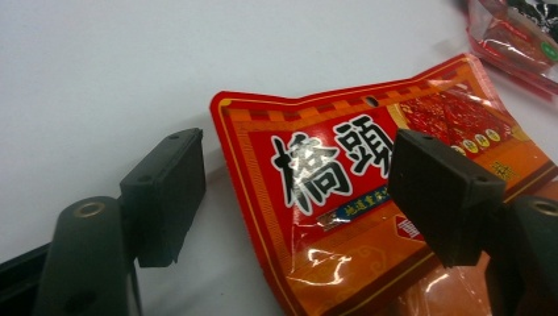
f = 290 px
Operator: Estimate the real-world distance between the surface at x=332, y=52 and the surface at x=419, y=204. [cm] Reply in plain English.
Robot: Straight line: 11.6 centimeters.
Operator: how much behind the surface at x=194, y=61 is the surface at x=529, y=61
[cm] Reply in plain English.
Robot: I'd say 6.7 centimeters.
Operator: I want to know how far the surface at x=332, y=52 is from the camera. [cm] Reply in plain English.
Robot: 17.1 centimeters, roughly.
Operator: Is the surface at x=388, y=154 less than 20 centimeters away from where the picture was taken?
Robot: yes
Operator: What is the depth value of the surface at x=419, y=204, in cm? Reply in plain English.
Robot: Estimated at 8.5 centimeters.
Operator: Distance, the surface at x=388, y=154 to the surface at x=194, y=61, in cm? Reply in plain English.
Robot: About 10.2 centimeters apart.
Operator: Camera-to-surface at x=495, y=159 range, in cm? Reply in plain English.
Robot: The surface at x=495, y=159 sits about 14.5 centimeters away.
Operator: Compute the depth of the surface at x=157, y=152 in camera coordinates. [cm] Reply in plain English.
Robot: It's about 8.1 centimeters away.
